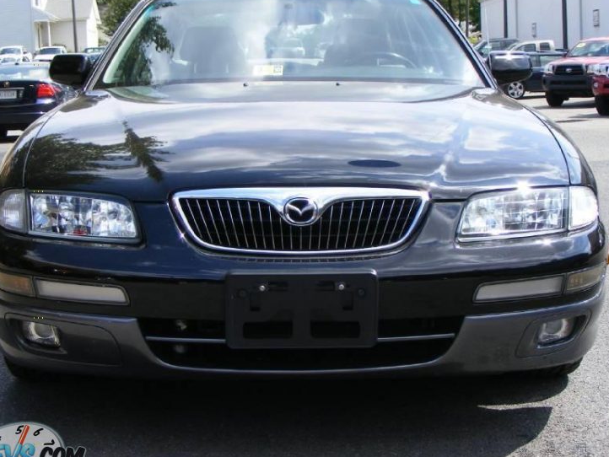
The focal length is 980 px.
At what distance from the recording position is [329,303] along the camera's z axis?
2.81 m

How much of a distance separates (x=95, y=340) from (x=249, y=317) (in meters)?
0.49

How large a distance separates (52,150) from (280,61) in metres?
1.32

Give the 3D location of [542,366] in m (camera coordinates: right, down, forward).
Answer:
(0.74, 0.43, 3.10)

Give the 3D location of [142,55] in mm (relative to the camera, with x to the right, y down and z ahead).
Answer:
(-736, -786, 4392)

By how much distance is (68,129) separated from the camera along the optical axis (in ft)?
11.4

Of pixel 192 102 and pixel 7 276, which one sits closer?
pixel 7 276

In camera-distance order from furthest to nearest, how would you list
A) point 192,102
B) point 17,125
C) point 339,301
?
point 17,125 → point 192,102 → point 339,301

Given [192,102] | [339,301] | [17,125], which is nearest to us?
[339,301]

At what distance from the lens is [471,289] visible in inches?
114

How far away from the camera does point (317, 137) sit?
10.5 feet

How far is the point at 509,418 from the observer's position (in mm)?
3358

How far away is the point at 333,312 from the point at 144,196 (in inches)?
26.5

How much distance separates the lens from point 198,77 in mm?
4164

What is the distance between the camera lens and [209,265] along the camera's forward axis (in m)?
2.83

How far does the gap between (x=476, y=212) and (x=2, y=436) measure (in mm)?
1678

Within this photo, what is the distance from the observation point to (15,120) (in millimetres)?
16043

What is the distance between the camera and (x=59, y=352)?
3027mm

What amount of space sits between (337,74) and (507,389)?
1489 mm

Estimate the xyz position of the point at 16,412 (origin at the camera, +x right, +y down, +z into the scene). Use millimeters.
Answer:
(-993, 636, 3361)

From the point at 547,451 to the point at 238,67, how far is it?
2058mm

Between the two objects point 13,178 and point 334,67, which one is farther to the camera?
point 334,67

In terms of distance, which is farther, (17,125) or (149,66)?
(17,125)
